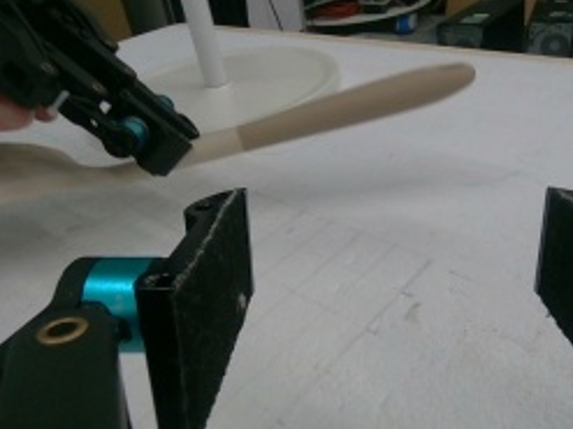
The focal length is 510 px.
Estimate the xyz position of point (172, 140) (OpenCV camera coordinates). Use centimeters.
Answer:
(-5.3, -3.5, 24.4)

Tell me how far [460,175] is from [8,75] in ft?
0.702

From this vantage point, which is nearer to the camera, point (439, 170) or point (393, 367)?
point (393, 367)

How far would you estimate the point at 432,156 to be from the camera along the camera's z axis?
0.953 feet

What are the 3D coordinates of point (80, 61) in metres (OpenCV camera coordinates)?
(-0.098, -0.074, 0.253)

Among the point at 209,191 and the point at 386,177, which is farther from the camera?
the point at 209,191

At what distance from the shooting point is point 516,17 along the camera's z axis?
5.622ft

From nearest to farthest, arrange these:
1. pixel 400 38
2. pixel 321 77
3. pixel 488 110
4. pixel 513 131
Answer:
pixel 513 131 < pixel 488 110 < pixel 321 77 < pixel 400 38

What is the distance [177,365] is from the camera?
73mm

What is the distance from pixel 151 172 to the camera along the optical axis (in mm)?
251

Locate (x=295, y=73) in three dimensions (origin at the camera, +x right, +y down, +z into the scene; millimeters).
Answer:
(9, -121, 431)

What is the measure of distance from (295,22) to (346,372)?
8.221ft

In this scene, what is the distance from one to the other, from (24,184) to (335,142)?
17.6 centimetres

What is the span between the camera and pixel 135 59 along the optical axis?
60.9 cm

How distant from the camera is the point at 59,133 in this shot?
17.13 inches

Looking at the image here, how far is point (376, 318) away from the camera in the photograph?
0.635ft

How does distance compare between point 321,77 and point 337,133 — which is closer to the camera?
point 337,133

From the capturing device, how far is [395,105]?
9.66 inches

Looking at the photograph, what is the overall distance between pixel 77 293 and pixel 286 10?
8.354 feet

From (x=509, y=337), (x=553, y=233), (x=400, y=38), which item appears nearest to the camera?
(x=553, y=233)

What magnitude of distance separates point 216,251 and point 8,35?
0.523ft

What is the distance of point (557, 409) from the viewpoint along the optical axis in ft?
0.483

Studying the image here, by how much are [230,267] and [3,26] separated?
0.159 metres
